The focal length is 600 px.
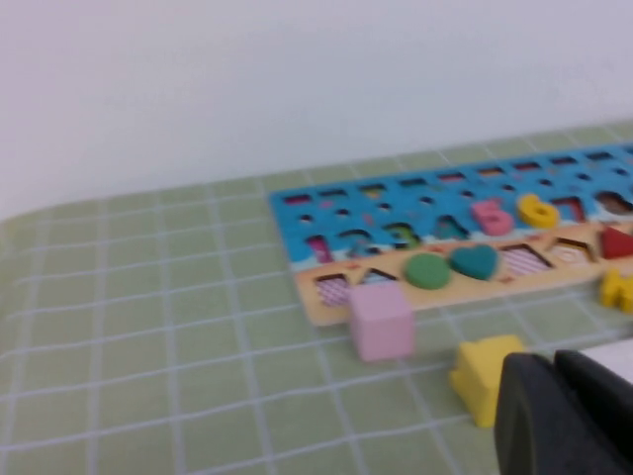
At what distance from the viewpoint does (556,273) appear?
460 millimetres

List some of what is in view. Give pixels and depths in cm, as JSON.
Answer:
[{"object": "yellow cube", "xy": [487, 376], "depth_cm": 33.9}, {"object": "board", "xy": [316, 308], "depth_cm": 43.7}]

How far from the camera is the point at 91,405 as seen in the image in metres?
0.374

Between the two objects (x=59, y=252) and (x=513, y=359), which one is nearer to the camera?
(x=513, y=359)

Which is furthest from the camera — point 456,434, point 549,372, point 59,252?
point 59,252

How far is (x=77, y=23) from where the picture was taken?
502 mm

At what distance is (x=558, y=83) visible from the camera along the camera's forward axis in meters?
0.645

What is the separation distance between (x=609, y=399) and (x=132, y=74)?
0.518 meters

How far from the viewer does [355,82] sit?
589 millimetres

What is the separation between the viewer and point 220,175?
605mm

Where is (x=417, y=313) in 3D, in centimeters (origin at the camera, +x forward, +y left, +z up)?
(43.8, -7.2, -5.1)

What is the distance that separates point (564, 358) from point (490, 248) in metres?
0.375

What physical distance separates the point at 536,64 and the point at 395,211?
23.9cm

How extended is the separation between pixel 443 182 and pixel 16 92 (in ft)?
1.278

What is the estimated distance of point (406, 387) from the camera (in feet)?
1.248

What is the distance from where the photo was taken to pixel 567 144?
25.12 inches

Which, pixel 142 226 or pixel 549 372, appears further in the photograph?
pixel 142 226

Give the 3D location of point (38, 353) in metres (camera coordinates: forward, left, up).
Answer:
(0.411, 0.190, -0.075)
